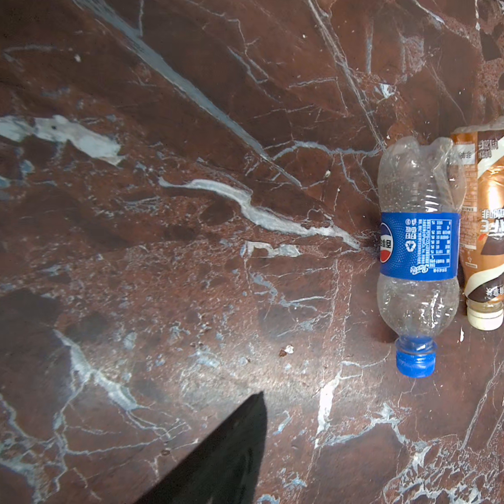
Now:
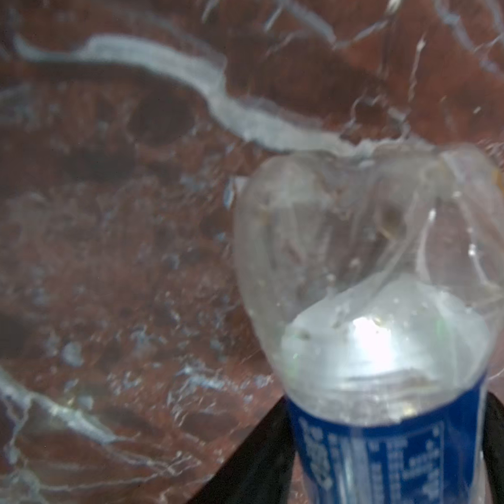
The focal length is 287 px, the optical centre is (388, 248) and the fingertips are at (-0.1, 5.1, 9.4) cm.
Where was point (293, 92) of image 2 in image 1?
[281, 205]
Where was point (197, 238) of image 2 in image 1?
[222, 271]
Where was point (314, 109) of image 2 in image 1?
[290, 213]
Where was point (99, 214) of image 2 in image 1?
[173, 257]
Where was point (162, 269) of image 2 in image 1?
[199, 288]
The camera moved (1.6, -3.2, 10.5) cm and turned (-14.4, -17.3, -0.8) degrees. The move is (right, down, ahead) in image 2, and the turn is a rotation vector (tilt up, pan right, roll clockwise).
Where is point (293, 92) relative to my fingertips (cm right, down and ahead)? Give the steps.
Match in image 1: (281, 205)
Lens distortion: small
Corrected for the turn = (281, 205) rotated by (14.4, 17.3, 0.8) degrees = (370, 131)
Parallax in x = 370 - 293 = 77 px
Pixels from centre = 370 - 388 = -18 px
Depth = (focal length · move right - pixels from centre · move ahead) / parallax = (287 · 1.6 - (-18) · 10.5) / 77 = (459.2 - (-189)) / 77 = 648.2 / 77 = 8.4 cm
Right of the camera ≈ -2.8 cm
Down from the camera ≈ -4.3 cm
Offset = (right, down, depth) - fingertips = (-2.8, -4.3, 8.4) - (-0.1, 5.1, 9.4) = (-2.7, -9.4, -1.0) cm
Is that point where the fingertips would close? no
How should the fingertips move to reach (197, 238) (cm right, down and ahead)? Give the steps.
Match in image 1: (222, 271)
Lens distortion: small
Corrected for the turn = (222, 271) rotated by (14.4, 17.3, 0.8) degrees = (322, 198)
Parallax in x = 322 - 197 = 125 px
Pixels from centre = 322 - 388 = -66 px
Depth = (focal length · move right - pixels from centre · move ahead) / parallax = (287 · 1.6 - (-66) · 10.5) / 125 = (459.2 - (-693)) / 125 = 1152.2 / 125 = 9.2 cm
Right of the camera = (x - centre x) · depth / focal length = (197 - 388) · 9.2 / 287 = -6.1 cm
Down from the camera = (y - centre y) · depth / focal length = (238 - 248) · 9.2 / 287 = -0.3 cm
Offset = (right, down, depth) - fingertips = (-6.1, -0.3, 9.2) - (-0.1, 5.1, 9.4) = (-6.0, -5.4, -0.2) cm
Is that point where the fingertips would close? no
